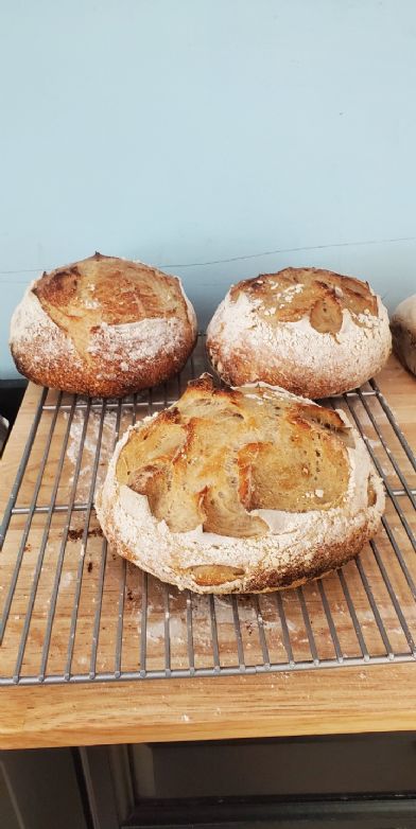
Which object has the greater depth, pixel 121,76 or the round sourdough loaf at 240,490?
pixel 121,76
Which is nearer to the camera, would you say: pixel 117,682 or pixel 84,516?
pixel 117,682
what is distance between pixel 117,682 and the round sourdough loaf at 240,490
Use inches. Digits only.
6.8
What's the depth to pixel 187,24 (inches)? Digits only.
39.1
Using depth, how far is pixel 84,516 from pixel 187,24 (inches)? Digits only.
19.2
